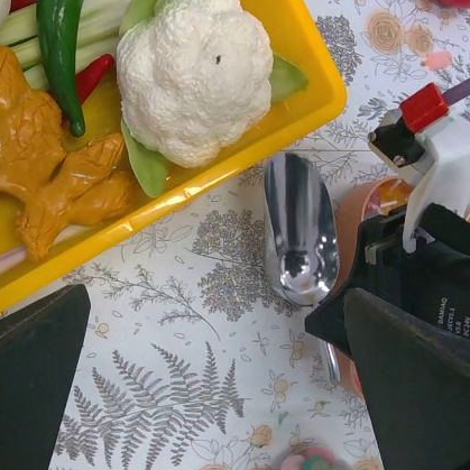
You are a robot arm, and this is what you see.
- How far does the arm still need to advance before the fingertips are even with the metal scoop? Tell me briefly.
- That'd be 125 mm.
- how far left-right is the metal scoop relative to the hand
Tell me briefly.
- 60 mm to the right, more or less.
